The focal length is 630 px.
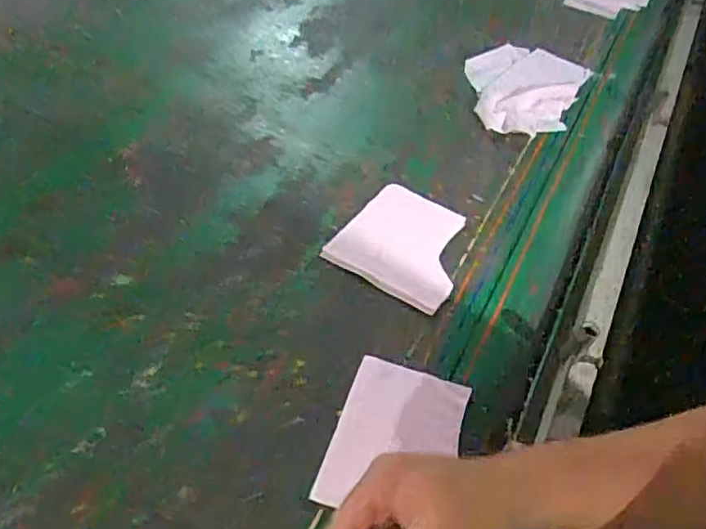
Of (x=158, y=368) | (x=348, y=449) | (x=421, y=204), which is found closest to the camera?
(x=348, y=449)

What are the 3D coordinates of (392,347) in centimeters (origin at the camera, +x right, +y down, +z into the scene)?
(4.2, 8.7, 65.5)

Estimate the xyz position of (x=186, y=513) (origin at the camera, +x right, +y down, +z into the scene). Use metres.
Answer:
(-0.137, 0.206, 0.536)

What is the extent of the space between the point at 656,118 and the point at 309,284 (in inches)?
26.40

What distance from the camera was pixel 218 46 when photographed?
3.525 feet

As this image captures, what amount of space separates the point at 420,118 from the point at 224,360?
52.8 cm

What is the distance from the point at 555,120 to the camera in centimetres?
97.3

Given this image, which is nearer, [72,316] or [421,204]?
[72,316]

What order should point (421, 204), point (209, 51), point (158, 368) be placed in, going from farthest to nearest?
point (209, 51)
point (421, 204)
point (158, 368)

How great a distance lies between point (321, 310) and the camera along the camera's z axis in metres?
0.675

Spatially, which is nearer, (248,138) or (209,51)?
(248,138)

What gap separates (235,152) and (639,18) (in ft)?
3.096

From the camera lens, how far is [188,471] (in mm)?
560

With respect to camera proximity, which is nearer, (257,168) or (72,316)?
(72,316)

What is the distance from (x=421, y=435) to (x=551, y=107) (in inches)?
24.41

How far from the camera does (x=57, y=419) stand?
57.5 centimetres

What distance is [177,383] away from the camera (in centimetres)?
61.6

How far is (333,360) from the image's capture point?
2.105 ft

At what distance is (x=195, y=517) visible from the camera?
53.4 centimetres

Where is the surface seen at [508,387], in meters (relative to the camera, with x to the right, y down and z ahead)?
(0.161, 0.127, 0.640)

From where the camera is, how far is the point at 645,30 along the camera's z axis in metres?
1.277

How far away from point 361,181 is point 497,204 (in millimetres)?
184

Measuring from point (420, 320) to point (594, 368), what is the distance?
19.0cm
